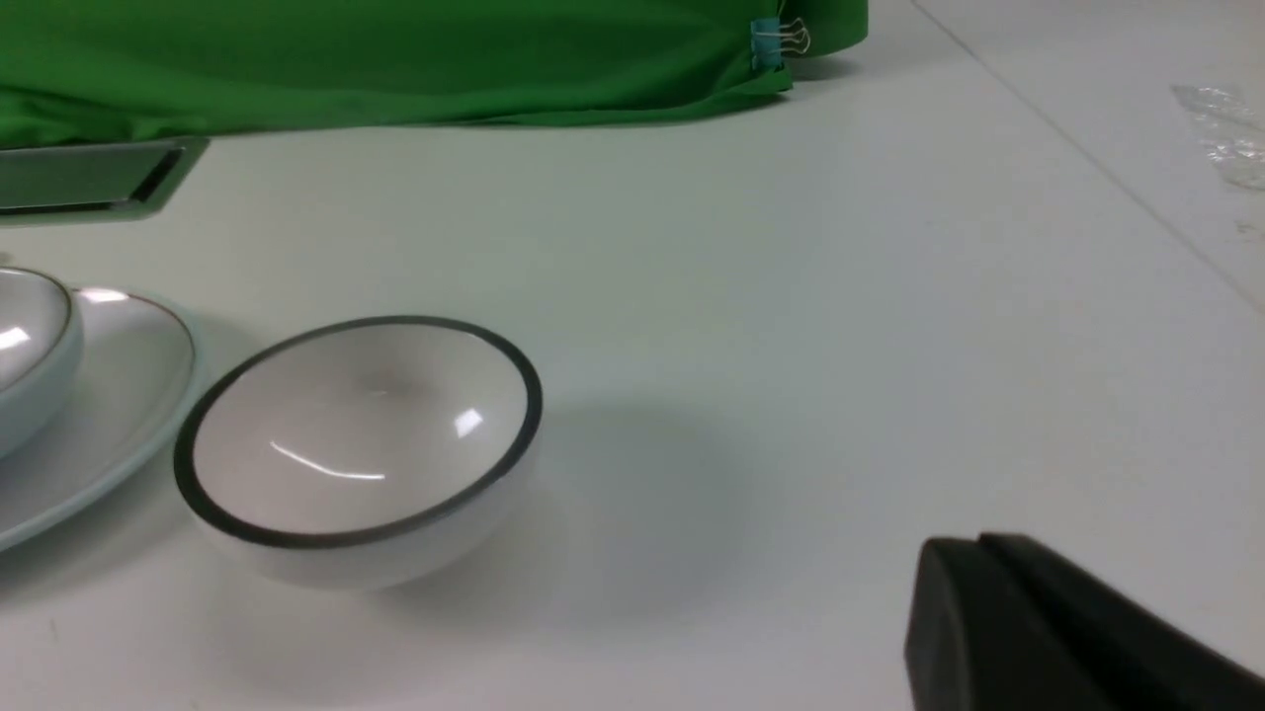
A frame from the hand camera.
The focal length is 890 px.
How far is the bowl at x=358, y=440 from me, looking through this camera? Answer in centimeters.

Approximately 32.4 centimeters

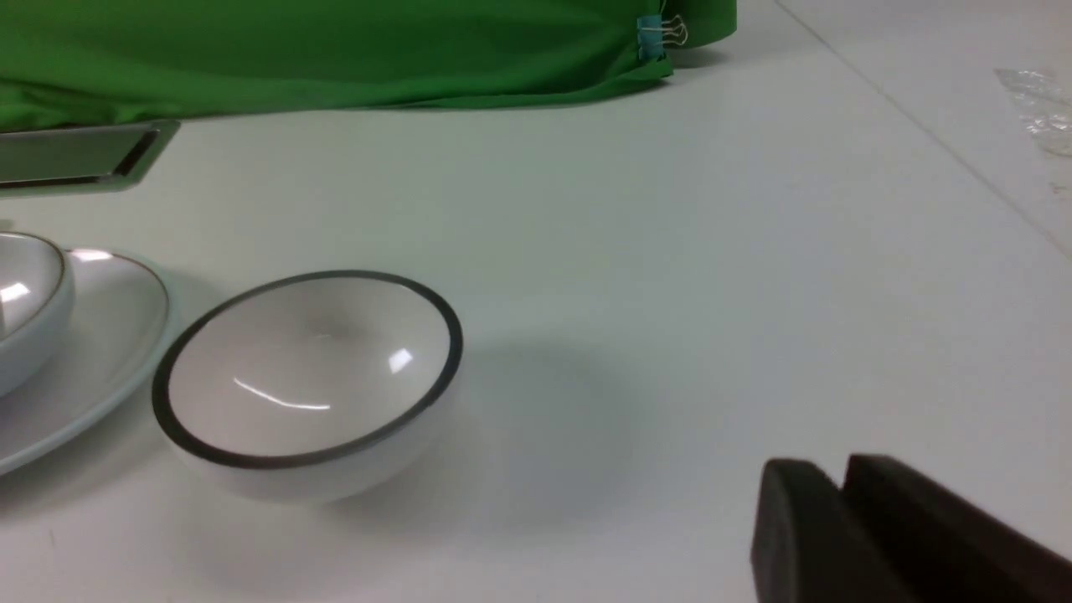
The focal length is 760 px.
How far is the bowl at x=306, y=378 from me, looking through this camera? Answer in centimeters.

Approximately 32.4 centimeters

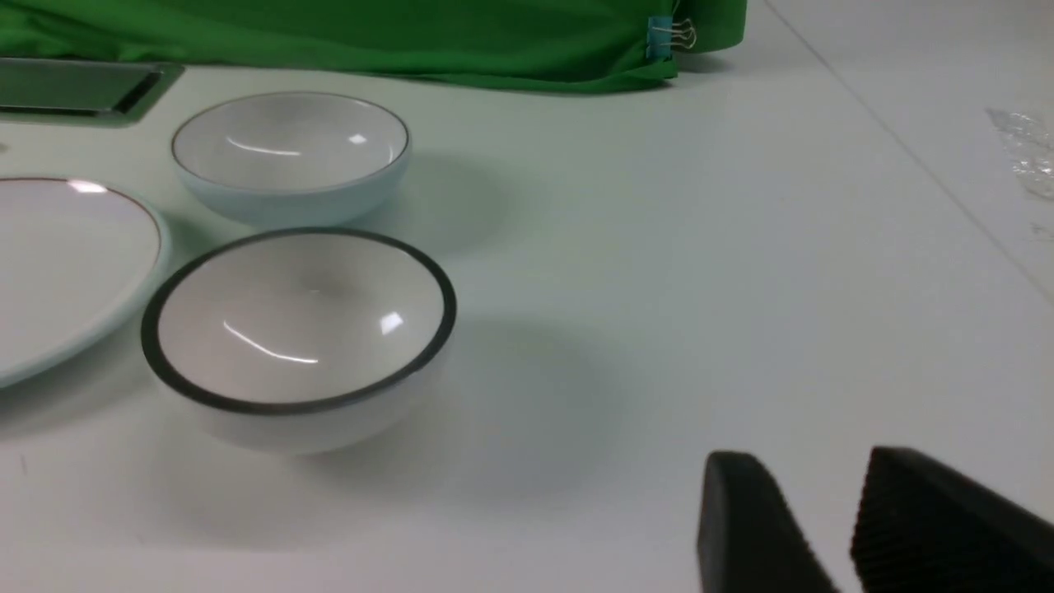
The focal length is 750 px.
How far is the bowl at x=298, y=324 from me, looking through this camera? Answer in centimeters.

Approximately 32.1 centimeters

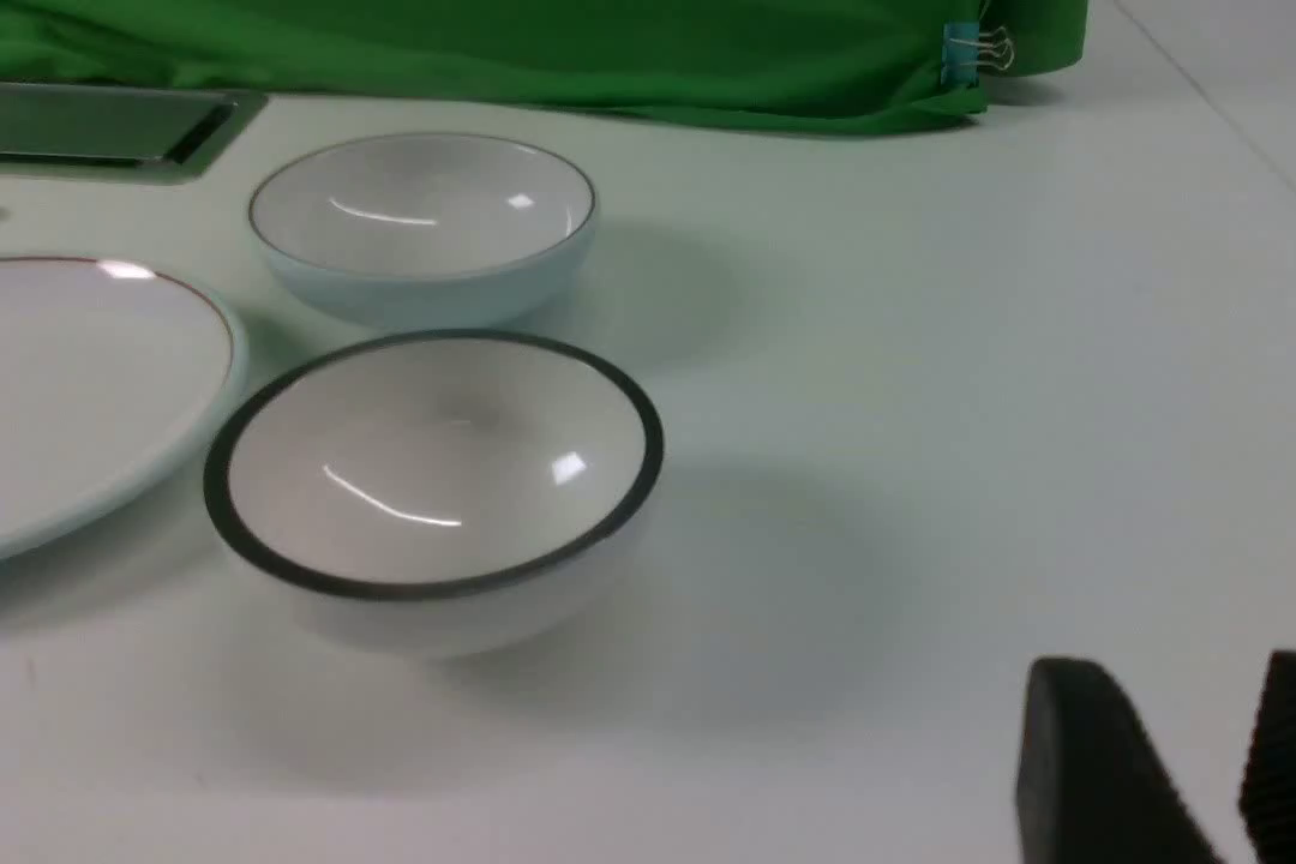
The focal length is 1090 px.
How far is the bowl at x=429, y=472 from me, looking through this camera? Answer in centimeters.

Approximately 32.0 centimeters

